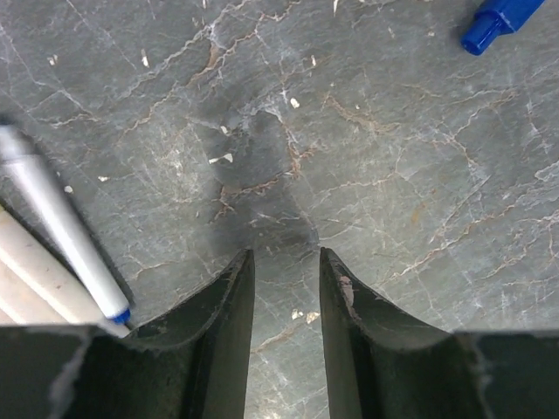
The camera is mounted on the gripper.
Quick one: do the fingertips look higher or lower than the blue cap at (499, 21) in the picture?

lower

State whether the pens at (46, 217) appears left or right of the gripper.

left

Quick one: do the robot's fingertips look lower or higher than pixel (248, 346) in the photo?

higher

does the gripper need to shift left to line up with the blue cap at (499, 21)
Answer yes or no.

no

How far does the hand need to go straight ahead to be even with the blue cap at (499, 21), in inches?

1.9 inches

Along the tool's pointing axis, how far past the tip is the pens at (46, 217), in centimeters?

0.7 centimeters

